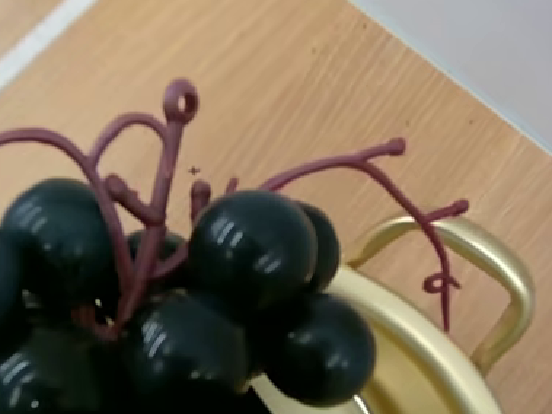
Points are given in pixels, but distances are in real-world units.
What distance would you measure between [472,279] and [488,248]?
0.099 meters

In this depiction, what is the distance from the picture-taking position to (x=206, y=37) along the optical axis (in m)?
0.285

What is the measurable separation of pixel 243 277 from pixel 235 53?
0.212 m

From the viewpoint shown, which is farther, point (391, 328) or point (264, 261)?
point (391, 328)

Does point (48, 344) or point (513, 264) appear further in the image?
point (513, 264)

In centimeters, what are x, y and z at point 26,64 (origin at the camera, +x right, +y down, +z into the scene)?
(-12.4, -7.1, 27.4)

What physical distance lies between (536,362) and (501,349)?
8.8 centimetres

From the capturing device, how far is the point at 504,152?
0.908ft

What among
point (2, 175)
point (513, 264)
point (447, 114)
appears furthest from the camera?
point (447, 114)

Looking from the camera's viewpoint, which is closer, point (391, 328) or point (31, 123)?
point (391, 328)

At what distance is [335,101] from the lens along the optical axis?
0.279 m

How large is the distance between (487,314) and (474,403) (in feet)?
0.301

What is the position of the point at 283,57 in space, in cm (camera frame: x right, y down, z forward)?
(0.3, -7.2, 28.4)

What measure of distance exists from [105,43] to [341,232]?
14.9 centimetres

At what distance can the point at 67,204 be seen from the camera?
0.091 m

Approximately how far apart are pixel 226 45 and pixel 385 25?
0.257 ft

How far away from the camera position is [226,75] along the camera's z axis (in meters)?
0.279

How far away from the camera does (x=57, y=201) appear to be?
0.090 meters

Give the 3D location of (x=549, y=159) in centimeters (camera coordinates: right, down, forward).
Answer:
(12.5, -2.1, 27.7)

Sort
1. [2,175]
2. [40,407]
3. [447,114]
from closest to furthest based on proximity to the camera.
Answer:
[40,407], [2,175], [447,114]

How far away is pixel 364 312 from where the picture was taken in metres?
0.175

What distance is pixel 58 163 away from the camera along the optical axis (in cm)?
26.0

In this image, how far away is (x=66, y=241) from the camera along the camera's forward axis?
8.7 cm
